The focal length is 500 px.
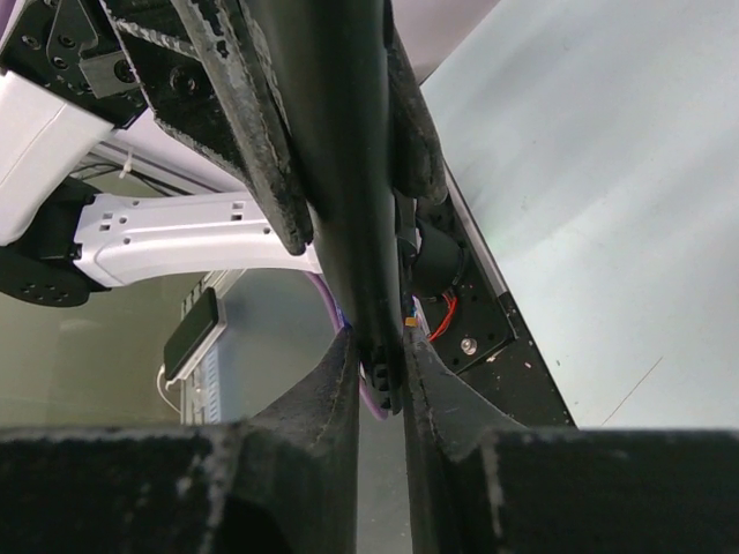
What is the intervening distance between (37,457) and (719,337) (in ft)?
1.15

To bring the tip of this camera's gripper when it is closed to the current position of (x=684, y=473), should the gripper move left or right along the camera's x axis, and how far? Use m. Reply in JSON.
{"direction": "right", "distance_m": 0.016}

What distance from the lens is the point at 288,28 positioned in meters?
0.05

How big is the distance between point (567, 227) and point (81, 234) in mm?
376

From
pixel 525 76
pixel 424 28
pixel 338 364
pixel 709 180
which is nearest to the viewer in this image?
pixel 338 364

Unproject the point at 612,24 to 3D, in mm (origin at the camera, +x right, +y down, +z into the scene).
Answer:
(208, -216, 416)

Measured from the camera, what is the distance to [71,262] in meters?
0.38

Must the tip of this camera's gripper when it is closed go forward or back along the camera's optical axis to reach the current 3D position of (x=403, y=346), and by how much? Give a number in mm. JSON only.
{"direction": "back", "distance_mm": 27}

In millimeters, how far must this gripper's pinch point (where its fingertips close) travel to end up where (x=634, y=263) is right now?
267

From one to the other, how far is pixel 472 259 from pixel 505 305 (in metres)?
0.05

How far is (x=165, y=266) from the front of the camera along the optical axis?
15.25 inches

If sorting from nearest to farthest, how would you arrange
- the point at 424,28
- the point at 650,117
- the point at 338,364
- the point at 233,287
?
the point at 338,364
the point at 650,117
the point at 424,28
the point at 233,287

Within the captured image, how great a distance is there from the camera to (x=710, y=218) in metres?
0.32

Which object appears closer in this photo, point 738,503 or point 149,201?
point 738,503

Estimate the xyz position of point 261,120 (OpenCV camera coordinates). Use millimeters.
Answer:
(-15, -22, 70)

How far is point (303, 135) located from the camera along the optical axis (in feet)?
0.21

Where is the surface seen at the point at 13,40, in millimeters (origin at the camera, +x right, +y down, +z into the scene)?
(-147, -98, 209)

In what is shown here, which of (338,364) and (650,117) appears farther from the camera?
(650,117)

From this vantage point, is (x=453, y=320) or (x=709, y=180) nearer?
(x=709, y=180)

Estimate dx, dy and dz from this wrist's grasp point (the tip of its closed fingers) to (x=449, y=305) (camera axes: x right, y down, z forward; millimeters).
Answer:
(68, 8, 295)

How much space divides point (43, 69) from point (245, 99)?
0.677ft

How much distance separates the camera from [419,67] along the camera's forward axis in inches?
25.21

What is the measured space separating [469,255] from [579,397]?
0.514ft

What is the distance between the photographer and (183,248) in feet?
1.23

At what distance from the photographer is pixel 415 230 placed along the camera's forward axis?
0.39 metres

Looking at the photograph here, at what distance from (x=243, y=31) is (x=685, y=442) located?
0.07 metres

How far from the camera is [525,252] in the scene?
41.4 cm
